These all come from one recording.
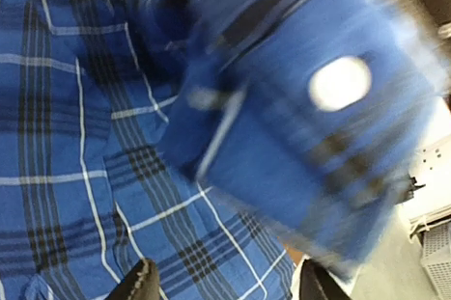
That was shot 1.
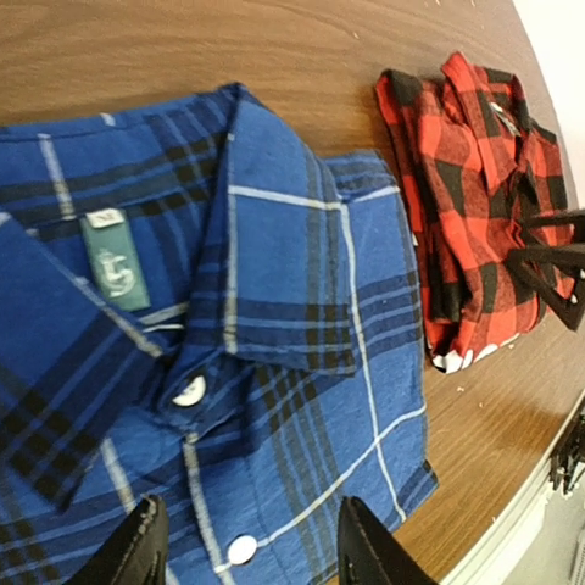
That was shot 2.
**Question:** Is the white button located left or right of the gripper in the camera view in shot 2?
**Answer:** left

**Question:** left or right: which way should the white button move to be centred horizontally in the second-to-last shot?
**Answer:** left

